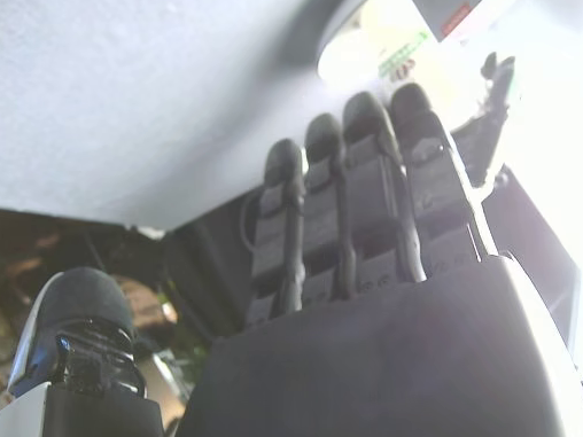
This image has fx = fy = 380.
### Estimate depth: pixel x=35, y=18.
~0.224 m

### Quick one: depth of pixel x=33, y=83?
~0.270 m

### Does pixel x=82, y=86 lie farther from the camera than pixel x=144, y=2?
yes

### Is pixel x=196, y=31 further away from the camera than pixel x=30, y=8?
yes

### How far from the camera would you say pixel x=95, y=26 is?
~0.254 m

